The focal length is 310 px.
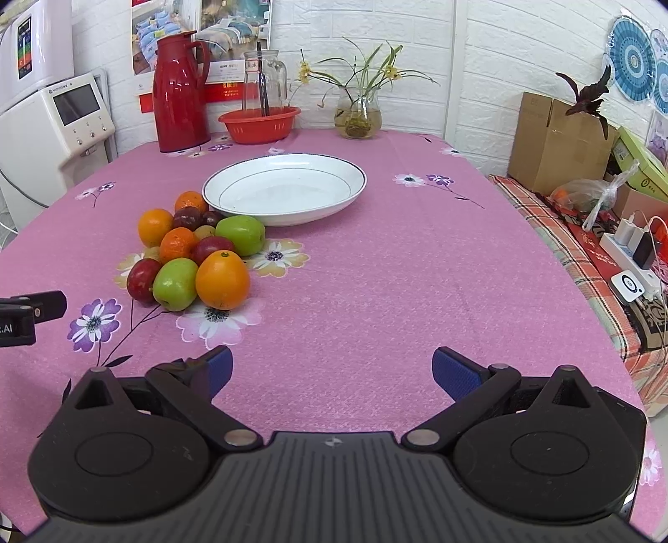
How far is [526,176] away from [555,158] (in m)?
0.100

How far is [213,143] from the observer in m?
0.652

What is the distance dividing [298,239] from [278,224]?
27 mm

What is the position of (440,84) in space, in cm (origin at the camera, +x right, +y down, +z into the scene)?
(26.4, -46.3, 64.2)

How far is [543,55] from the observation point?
0.537 m

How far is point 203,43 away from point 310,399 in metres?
0.723

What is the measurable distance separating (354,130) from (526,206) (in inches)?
16.32

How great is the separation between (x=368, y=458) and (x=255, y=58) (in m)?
0.683

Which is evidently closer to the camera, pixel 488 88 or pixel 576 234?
pixel 576 234

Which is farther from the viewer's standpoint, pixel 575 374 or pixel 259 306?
pixel 259 306

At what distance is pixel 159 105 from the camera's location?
57.0 cm

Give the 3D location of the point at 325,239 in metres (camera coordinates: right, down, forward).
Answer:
(-0.009, -0.032, 0.315)

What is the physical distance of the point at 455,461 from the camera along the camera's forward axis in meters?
0.047

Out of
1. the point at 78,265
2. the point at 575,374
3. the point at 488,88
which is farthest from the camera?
the point at 488,88

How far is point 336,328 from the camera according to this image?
8.83 inches

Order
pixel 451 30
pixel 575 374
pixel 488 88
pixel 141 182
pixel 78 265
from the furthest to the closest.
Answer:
1. pixel 488 88
2. pixel 451 30
3. pixel 141 182
4. pixel 78 265
5. pixel 575 374

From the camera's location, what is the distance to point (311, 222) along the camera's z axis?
1.128 feet

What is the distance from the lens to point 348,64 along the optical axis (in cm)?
62.5

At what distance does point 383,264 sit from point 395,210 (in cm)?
11.2

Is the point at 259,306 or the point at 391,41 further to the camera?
the point at 391,41

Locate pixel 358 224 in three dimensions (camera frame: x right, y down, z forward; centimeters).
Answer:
(2.6, -5.2, 34.1)

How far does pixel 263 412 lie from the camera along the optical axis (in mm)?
169

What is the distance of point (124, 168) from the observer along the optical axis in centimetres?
55.8
